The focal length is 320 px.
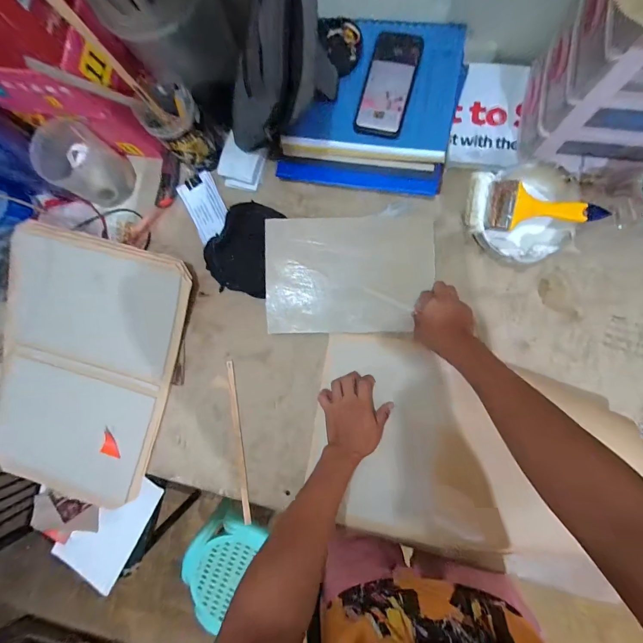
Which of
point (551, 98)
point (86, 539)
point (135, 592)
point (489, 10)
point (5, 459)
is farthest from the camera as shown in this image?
point (135, 592)

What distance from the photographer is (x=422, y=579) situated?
528mm

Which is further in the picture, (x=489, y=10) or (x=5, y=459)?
(x=5, y=459)

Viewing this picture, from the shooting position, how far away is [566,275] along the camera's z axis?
0.545 meters

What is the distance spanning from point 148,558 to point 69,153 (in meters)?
1.816

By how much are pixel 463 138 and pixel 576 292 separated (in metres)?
0.328

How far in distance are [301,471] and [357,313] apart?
0.297 meters

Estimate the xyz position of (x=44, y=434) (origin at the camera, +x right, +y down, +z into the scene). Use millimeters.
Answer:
(-628, 256, 733)

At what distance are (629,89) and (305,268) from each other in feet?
1.573

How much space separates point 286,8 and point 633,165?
56.5 centimetres

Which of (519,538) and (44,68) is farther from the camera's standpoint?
(519,538)

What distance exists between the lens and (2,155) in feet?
1.784

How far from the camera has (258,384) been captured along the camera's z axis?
23.72 inches

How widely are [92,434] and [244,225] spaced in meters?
0.676

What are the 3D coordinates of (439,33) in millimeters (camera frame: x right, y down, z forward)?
(195, -477, 535)

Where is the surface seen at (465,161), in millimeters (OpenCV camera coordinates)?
(253, -281, 568)

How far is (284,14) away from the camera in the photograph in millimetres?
393

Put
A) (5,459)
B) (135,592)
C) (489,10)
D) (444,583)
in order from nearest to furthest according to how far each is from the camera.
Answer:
(444,583) → (489,10) → (5,459) → (135,592)

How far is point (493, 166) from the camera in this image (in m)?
0.552

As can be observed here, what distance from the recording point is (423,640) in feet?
1.281

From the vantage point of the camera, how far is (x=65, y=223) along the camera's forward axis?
1.994ft

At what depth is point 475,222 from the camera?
1.579 ft

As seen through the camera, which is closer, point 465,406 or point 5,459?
point 465,406
